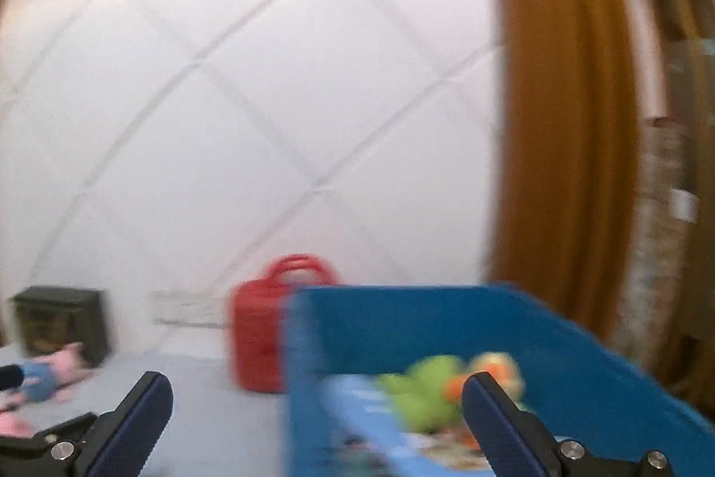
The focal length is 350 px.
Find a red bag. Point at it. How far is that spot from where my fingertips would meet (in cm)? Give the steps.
Where the fingertips would meet: at (320, 367), depth: about 12.9 cm
Red bag: at (256, 302), depth: about 66.5 cm
Ahead = object depth - fingertip depth = 66.5 - 12.9 = 53.6 cm
Right of the fingertips: about -11.9 cm
Down from the fingertips: about 2.4 cm
Straight-line distance = sqrt(ahead^2 + right^2 + down^2) = sqrt(53.6^2 + (-11.9)^2 + 2.4^2) = 55.0 cm
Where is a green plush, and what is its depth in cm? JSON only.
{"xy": [417, 400], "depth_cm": 53.3}
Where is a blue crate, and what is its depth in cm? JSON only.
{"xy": [585, 392], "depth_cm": 35.0}
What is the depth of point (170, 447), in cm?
53.5
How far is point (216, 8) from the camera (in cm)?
61.9
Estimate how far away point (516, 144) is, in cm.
66.2
